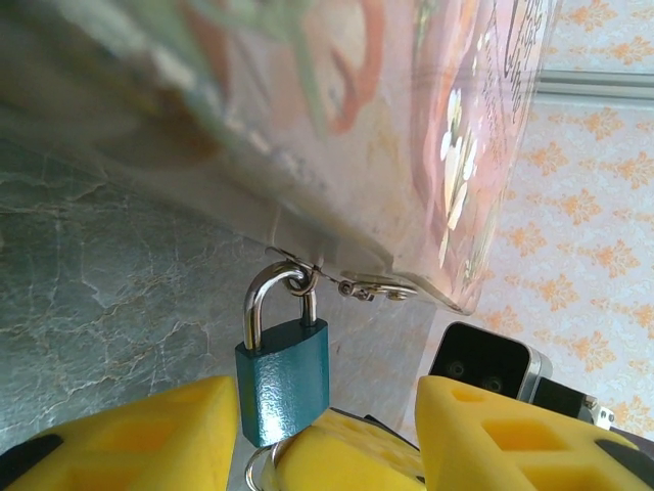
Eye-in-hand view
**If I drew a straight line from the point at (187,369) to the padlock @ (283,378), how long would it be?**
0.072 m or so.

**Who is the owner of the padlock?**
The owner of the padlock cannot be determined from the photo.

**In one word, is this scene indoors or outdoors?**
Indoors

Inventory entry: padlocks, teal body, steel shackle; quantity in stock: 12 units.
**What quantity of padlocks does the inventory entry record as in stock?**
12 units

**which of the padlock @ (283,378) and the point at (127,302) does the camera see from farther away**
My answer is the point at (127,302).

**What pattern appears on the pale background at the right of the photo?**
Orange floral motifs

